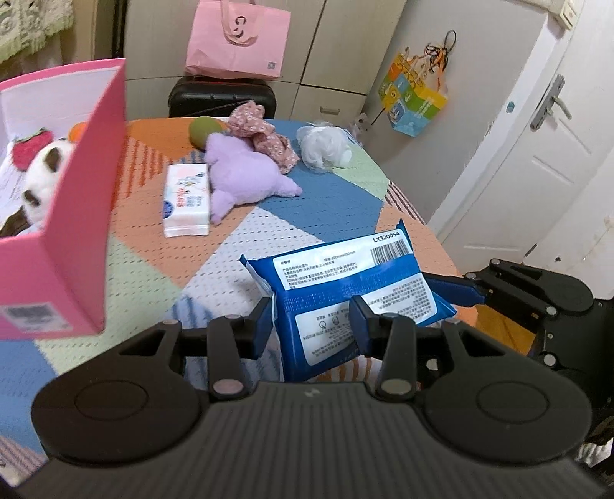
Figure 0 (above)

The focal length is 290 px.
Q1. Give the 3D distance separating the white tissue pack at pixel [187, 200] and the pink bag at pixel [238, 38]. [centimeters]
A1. 76.7

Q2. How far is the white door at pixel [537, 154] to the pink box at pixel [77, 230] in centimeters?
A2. 115.1

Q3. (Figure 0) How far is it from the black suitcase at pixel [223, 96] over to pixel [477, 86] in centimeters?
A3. 77.5

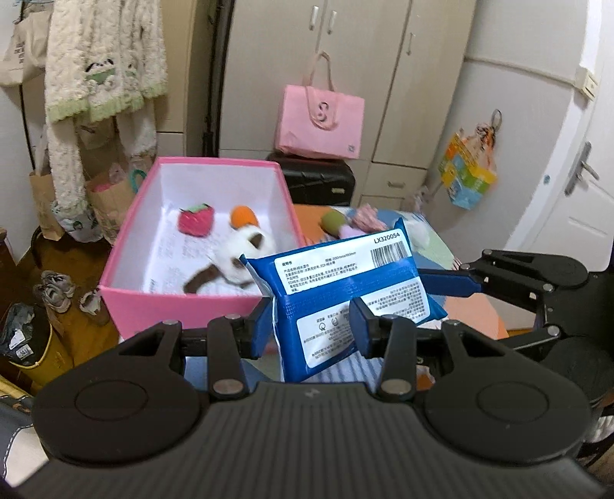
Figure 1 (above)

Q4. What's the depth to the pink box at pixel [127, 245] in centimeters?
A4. 27.1

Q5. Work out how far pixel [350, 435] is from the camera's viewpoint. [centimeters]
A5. 4.4

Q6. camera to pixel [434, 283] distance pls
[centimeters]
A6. 18.4

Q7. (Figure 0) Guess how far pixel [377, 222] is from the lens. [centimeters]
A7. 32.7

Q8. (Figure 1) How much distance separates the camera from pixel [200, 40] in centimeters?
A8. 95.2

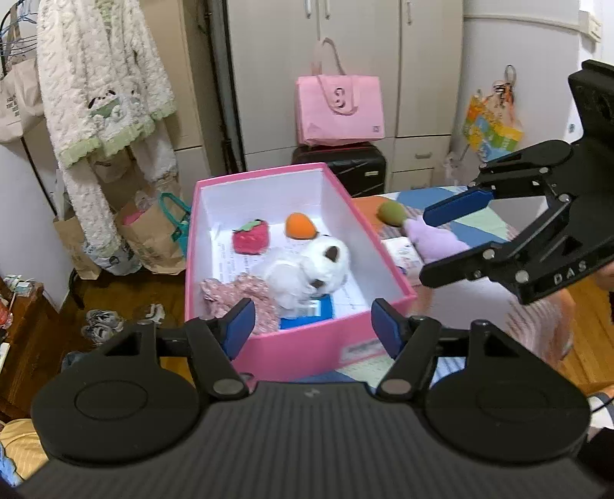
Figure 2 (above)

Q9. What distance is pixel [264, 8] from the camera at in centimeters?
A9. 76.6

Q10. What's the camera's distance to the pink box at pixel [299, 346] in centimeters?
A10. 23.3

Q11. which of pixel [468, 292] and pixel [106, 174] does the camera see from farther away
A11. pixel [106, 174]

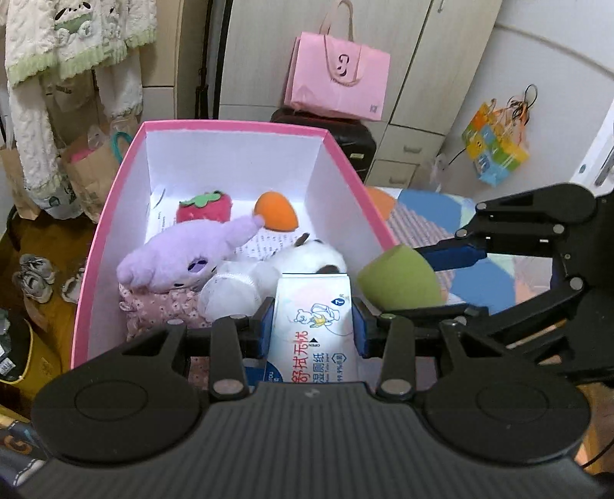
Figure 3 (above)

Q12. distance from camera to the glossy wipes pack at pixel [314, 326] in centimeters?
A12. 12.8

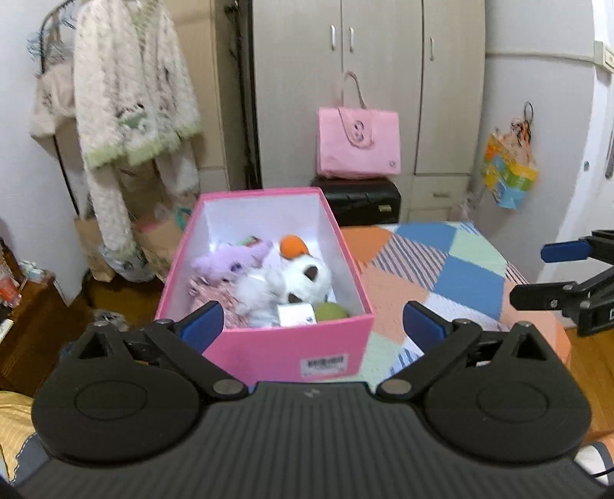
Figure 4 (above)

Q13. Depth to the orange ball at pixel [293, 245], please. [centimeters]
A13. 47.0

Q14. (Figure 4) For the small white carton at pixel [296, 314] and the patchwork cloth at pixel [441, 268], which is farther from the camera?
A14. patchwork cloth

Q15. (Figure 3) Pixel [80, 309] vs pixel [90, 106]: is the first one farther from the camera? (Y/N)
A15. N

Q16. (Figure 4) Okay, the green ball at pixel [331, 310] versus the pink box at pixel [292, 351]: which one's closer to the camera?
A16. pink box

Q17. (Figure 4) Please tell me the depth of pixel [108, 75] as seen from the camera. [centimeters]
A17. 56.6

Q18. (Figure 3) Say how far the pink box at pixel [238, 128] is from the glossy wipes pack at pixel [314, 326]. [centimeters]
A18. 22.6

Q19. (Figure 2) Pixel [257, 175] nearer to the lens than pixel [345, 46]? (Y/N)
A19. Y

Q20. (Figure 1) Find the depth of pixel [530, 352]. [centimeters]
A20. 10.0

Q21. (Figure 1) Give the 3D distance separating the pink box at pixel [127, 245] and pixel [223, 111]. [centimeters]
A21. 90.8

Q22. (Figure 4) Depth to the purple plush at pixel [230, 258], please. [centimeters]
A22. 34.2

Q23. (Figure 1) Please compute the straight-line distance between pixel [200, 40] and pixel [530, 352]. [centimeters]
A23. 136.5

